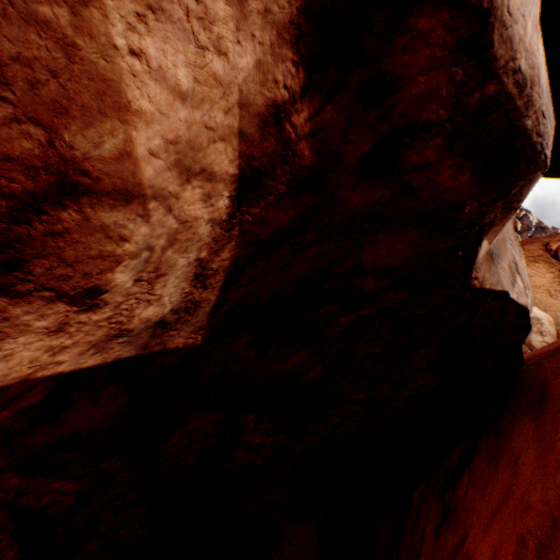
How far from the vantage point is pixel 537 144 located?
2733 mm

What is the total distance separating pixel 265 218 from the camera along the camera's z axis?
2529mm

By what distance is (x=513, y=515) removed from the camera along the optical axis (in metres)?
2.37

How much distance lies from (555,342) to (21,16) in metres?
9.10

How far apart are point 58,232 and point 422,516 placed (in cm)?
433

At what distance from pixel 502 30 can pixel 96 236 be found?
2.70 meters

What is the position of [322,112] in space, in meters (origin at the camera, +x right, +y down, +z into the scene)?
(0.26, -1.06, 2.17)

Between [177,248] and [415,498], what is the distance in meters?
4.07

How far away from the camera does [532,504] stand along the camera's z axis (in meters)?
2.27

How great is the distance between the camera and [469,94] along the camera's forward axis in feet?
7.64

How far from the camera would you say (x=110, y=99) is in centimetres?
138

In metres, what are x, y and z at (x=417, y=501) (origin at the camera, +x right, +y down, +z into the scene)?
(1.56, 2.53, 4.02)

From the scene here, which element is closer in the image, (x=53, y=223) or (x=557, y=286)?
(x=53, y=223)

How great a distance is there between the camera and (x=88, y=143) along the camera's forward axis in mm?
1434

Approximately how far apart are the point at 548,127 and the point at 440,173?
107cm

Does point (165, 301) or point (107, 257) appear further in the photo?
point (165, 301)

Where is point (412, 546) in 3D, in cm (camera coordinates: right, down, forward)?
(141, 286, 378)

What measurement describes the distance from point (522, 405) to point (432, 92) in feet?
9.32

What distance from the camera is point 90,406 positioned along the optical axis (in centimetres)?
294

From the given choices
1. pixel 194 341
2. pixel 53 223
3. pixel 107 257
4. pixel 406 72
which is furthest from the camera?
pixel 194 341

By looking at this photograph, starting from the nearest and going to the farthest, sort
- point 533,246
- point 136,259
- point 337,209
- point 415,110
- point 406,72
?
point 136,259
point 406,72
point 415,110
point 337,209
point 533,246

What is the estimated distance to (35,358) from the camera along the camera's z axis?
2.12 metres

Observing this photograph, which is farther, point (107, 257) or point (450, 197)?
point (450, 197)
